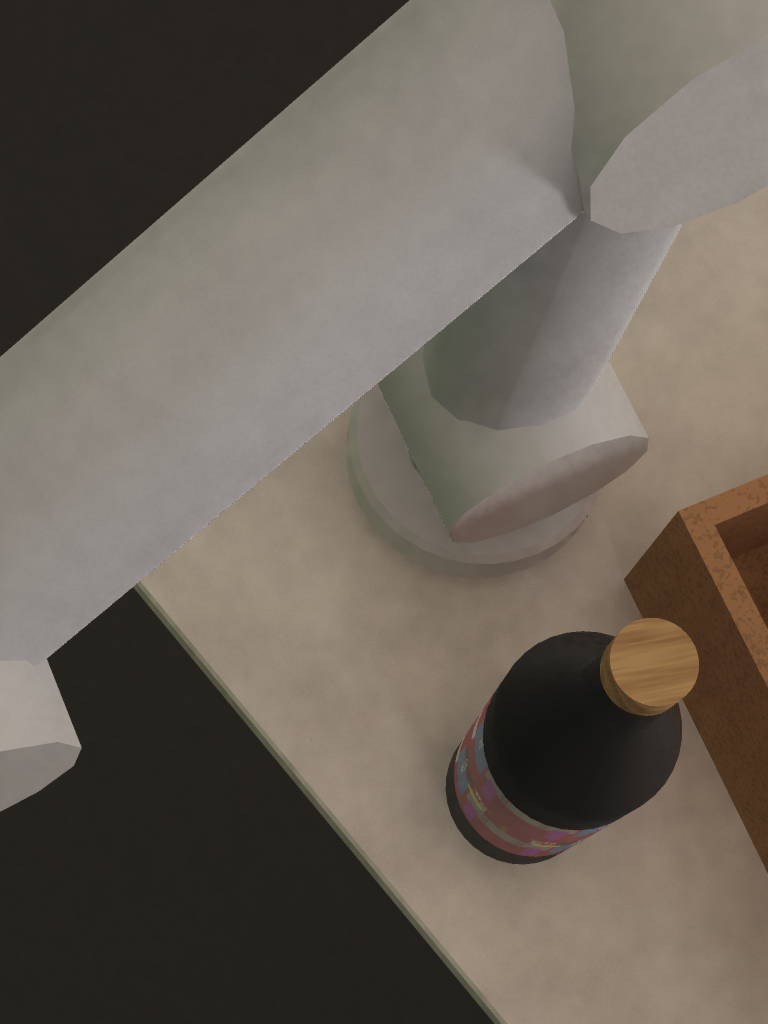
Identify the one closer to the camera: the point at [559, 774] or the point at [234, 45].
the point at [559, 774]

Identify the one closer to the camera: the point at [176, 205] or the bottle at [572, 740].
the point at [176, 205]

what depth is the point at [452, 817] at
around 0.806 m

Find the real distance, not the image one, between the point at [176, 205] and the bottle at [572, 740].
around 0.249 m

